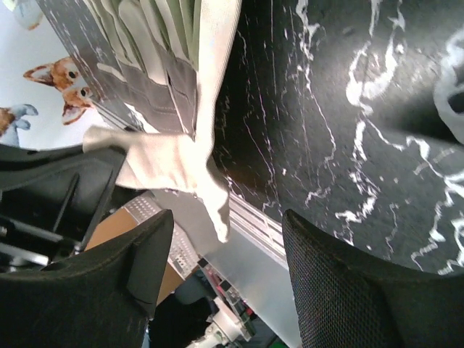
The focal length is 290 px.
To line up with the fabric near (181, 39), the gripper must shift left.
